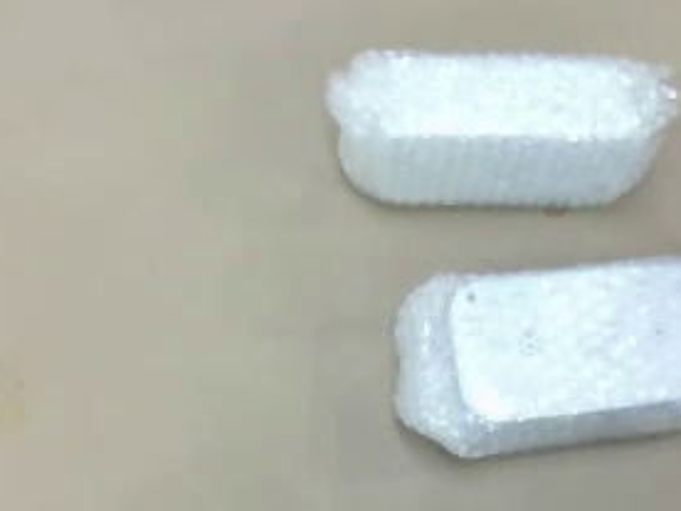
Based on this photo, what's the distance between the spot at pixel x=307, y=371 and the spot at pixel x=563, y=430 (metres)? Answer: About 0.134 metres, straight-line.
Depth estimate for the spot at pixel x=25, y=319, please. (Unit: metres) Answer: It's roughly 0.474 metres from the lens.
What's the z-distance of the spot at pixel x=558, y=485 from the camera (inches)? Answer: The spot at pixel x=558, y=485 sits about 16.8 inches away.
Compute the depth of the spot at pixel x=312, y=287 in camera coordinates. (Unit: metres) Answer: Somewhere near 0.477 metres.
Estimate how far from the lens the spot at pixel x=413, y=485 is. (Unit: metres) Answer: It's roughly 0.428 metres from the lens.
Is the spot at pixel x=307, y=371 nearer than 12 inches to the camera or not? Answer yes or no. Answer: no
